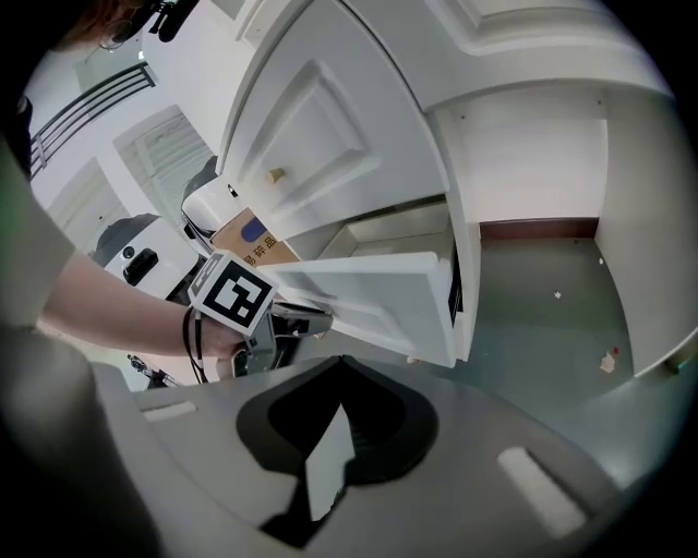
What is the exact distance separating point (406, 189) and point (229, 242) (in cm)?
60.9

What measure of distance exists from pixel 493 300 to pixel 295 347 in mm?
959

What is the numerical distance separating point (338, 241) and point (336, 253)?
0.035m

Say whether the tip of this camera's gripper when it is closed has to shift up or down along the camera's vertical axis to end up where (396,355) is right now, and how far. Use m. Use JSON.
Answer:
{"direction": "down", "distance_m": 0.240}

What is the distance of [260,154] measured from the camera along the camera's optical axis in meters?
0.194

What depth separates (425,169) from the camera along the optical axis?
0.397ft

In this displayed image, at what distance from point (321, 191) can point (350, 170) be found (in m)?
0.057

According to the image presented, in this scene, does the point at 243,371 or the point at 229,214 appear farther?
the point at 229,214

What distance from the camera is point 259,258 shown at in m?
0.592

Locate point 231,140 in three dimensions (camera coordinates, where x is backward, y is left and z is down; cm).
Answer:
(-18.9, 18.8, -22.3)

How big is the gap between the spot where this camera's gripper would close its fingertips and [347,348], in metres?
0.646

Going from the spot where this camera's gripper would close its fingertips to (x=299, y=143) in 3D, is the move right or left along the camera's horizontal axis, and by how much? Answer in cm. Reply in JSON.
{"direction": "left", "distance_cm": 4.9}

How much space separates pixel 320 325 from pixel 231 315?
128mm

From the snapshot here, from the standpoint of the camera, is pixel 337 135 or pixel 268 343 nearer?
pixel 337 135

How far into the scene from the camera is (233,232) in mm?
521

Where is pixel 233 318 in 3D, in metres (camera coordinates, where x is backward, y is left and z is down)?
(-0.142, 0.112, 0.042)

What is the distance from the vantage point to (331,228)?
0.501m

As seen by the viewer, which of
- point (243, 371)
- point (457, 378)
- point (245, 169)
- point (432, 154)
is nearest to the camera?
point (432, 154)

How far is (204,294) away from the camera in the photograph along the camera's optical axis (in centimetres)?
12.6

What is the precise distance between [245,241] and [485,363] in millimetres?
899

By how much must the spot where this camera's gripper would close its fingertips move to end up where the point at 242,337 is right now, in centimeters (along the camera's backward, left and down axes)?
(-5.9, 11.4, 1.8)

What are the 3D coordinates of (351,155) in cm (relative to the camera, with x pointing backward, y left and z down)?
(-14.5, -0.5, -12.2)

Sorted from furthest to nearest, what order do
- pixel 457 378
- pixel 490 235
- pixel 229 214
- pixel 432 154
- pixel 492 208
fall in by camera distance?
pixel 229 214, pixel 490 235, pixel 492 208, pixel 457 378, pixel 432 154

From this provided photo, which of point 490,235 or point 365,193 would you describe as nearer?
point 365,193

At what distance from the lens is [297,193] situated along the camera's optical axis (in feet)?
0.745

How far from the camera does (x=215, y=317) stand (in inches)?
5.12

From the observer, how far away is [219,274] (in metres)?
0.136
